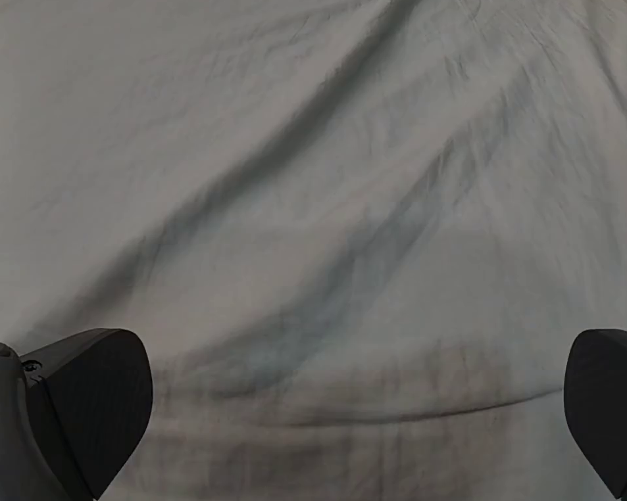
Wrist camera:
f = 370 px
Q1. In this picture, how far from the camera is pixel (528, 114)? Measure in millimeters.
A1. It's roughly 162 mm from the lens.

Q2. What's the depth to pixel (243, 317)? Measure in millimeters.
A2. 136 mm.

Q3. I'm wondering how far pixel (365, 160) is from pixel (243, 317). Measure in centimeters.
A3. Somewhere around 8.4 cm.

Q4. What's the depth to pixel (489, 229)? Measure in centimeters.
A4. 13.8 cm or so.

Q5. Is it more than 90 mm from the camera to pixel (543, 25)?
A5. Yes.

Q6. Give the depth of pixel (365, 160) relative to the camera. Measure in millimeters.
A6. It's 161 mm away.

